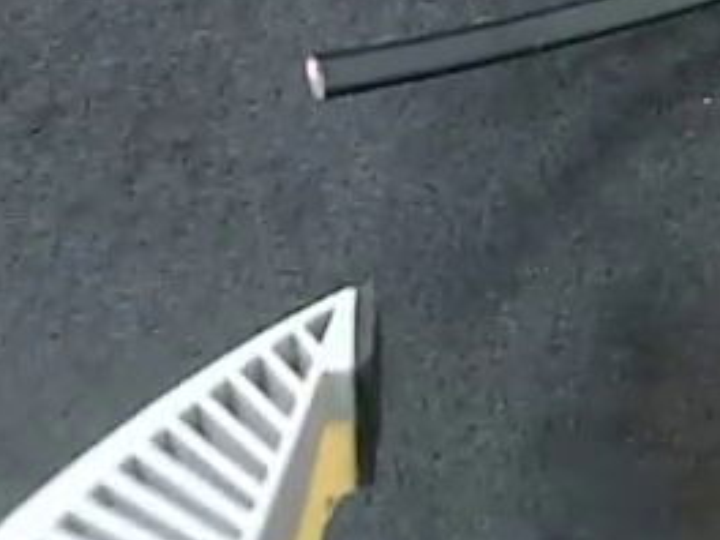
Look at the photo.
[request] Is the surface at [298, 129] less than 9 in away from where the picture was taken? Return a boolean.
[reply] True
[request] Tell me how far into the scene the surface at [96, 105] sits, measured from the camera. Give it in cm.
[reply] 18.3 cm
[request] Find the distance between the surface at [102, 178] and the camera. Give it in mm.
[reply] 180 mm
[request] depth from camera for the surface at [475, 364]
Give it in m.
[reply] 0.164 m
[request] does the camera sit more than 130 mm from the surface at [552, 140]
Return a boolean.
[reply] True
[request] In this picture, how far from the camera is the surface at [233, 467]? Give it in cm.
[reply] 10.3 cm
